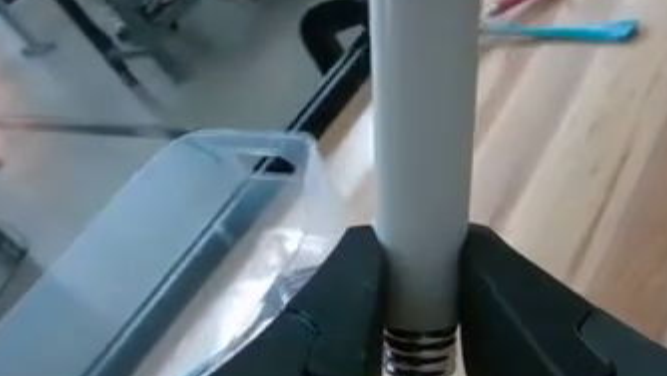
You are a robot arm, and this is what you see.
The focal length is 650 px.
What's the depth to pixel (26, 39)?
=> About 558.6 centimeters.
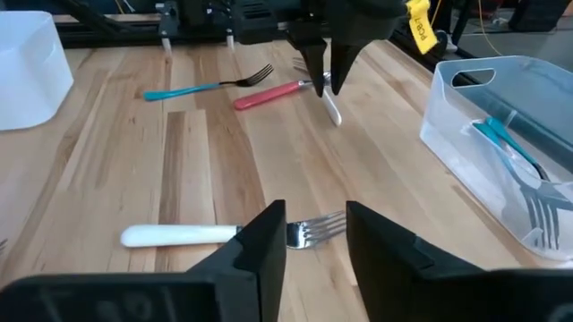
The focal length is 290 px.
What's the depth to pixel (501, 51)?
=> About 304.9 centimeters.
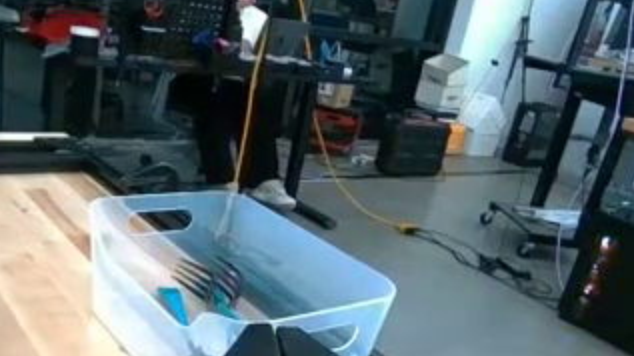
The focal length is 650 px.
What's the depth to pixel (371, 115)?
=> About 528.1 centimeters.
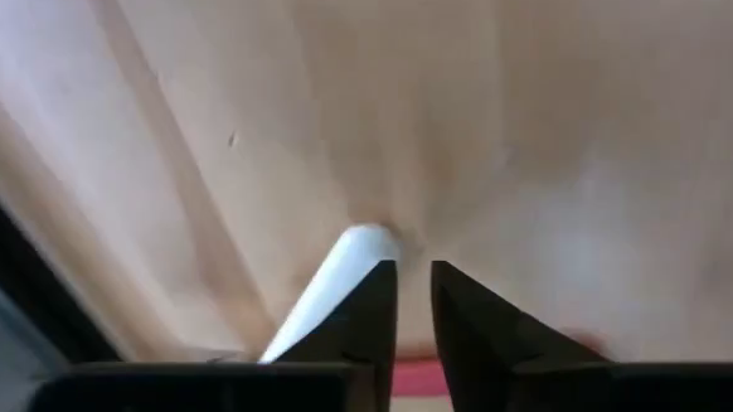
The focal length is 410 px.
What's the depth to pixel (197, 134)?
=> About 11.0 centimeters.
